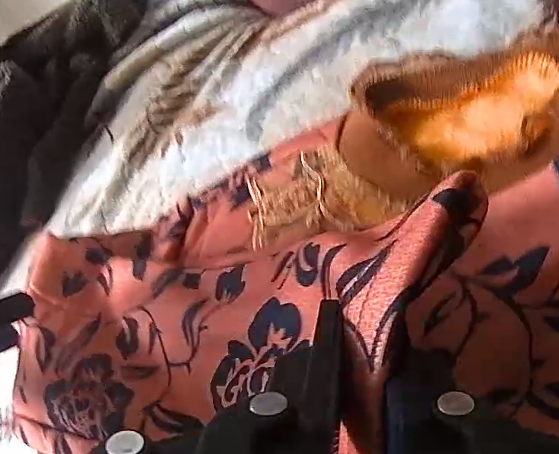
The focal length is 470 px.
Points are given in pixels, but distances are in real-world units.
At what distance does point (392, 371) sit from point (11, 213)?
23.39 inches

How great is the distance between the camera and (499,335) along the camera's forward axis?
0.465ft

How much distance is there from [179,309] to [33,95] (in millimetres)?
475

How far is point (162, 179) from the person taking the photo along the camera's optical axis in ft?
1.296

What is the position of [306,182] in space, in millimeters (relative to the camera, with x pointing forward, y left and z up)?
(263, -15, 25)

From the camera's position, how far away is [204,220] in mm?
307

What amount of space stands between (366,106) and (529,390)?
166 millimetres

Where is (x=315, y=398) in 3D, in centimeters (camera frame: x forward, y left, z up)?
(8.7, -0.6, -3.4)

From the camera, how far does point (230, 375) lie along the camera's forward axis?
18.2 cm

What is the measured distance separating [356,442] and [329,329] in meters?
0.028

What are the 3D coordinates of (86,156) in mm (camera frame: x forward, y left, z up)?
(545, 243, 82)

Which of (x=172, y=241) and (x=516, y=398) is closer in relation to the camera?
(x=516, y=398)

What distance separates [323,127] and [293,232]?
2.67 inches

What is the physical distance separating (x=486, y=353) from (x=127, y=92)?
20.52 inches

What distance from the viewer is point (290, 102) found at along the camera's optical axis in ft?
1.096

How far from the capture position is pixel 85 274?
0.297 m

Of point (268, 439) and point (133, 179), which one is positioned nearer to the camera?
point (268, 439)

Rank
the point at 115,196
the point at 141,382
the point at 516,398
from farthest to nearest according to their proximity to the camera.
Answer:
the point at 115,196
the point at 141,382
the point at 516,398

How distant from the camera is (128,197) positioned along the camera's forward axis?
1.354 ft

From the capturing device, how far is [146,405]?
20.1 cm

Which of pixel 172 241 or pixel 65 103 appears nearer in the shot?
pixel 172 241

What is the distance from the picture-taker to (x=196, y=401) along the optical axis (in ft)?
0.614

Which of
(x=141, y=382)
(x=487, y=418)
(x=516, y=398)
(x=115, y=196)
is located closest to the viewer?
(x=487, y=418)
